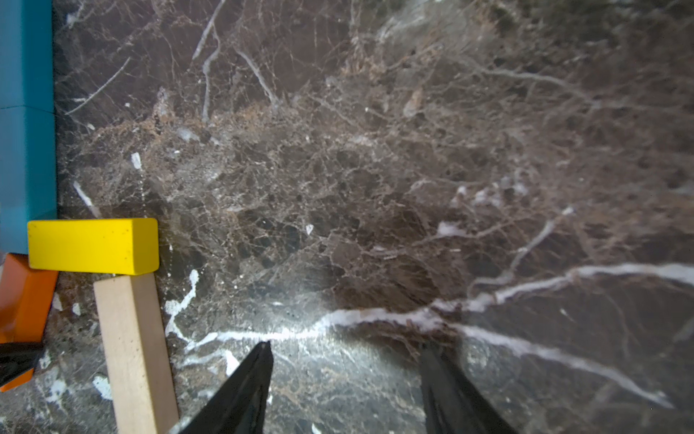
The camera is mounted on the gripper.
**Question:** How far in front of the end effector tip, along its axis, is the tan block?
**Answer:** Roughly 0.03 m.

**Question:** Sideways move to line up with the tan block, please.
**Answer:** Left 0.12 m.

